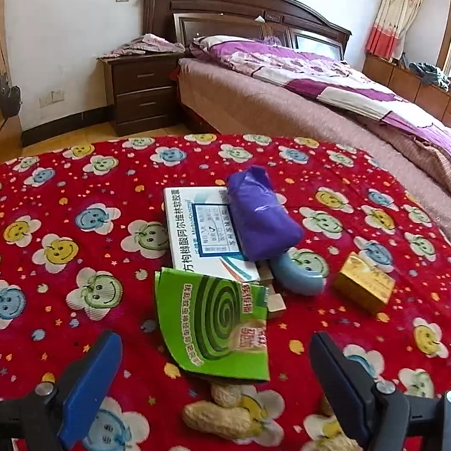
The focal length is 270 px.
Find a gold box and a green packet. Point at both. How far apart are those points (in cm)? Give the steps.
Gold box: at (364, 284), depth ~ 15.9 cm
Green packet: at (212, 321), depth ~ 13.2 cm
Offset across the image ~ 10.2 cm
Depth offset = 15.9 - 13.2 = 2.7 cm
Distance = sqrt(offset across the image**2 + depth offset**2) = sqrt(10.2**2 + 2.7**2) = 10.6 cm
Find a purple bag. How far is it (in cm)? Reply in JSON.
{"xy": [265, 229], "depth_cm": 15.9}
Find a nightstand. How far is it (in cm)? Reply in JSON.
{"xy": [139, 86], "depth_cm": 127.4}
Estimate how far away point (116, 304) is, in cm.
15.3
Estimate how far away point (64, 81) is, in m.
1.233
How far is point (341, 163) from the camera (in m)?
0.301
